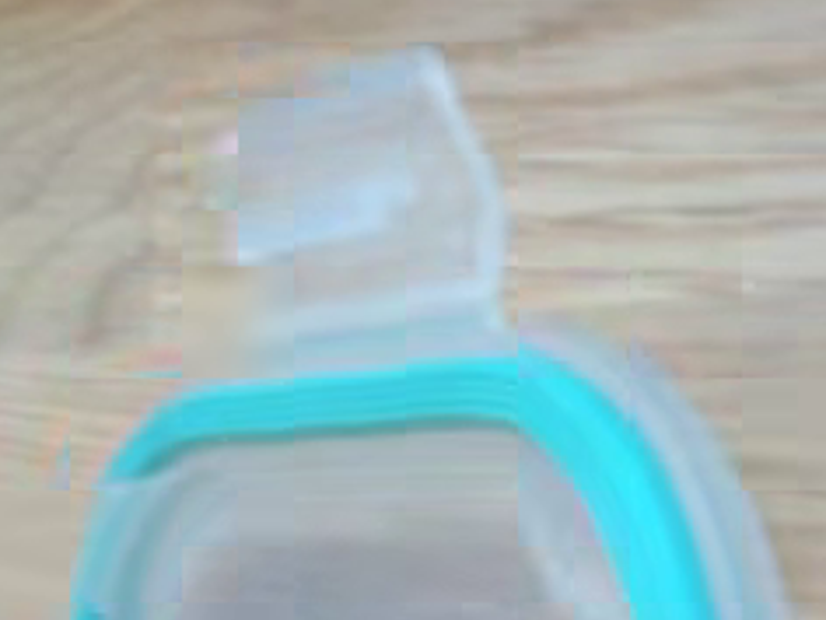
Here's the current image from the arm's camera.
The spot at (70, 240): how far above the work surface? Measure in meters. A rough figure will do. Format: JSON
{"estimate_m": 0.00}

